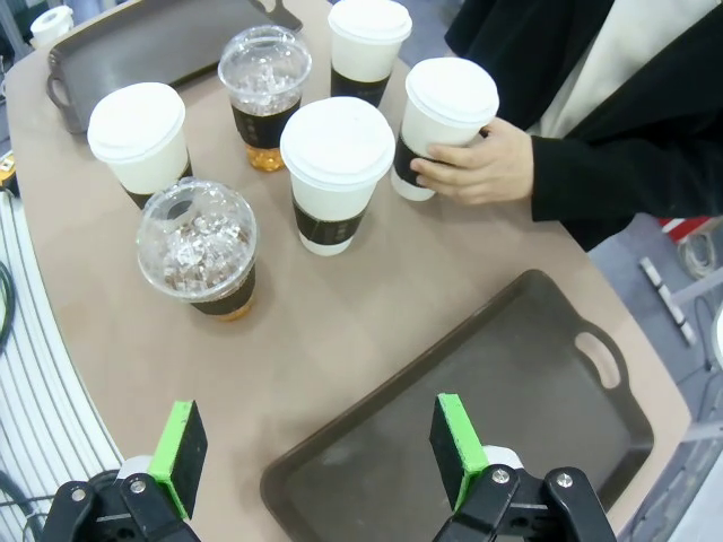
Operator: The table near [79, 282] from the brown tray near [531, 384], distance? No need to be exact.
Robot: Close to 52 cm.
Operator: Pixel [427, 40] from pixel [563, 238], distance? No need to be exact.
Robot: Close to 189 cm.
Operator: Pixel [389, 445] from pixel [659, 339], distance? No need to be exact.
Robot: Close to 182 cm.
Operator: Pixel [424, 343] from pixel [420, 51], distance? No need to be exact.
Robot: Close to 194 cm.
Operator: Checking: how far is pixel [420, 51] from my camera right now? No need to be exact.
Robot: Pixel [420, 51] sits about 188 cm away.
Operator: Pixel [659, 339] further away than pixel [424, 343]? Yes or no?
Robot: Yes.
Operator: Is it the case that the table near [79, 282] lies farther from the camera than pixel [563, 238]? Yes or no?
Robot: No.
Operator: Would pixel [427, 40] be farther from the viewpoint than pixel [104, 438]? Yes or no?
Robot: Yes.
